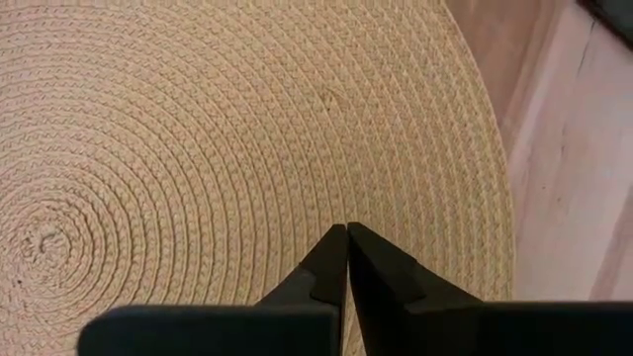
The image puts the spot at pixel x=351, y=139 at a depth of 0.124 m.
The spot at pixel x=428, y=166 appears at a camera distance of 0.122 m.
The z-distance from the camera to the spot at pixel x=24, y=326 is 0.126 m.
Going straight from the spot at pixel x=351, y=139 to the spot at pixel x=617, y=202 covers 0.101 m.
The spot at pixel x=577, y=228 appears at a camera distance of 0.118 m.
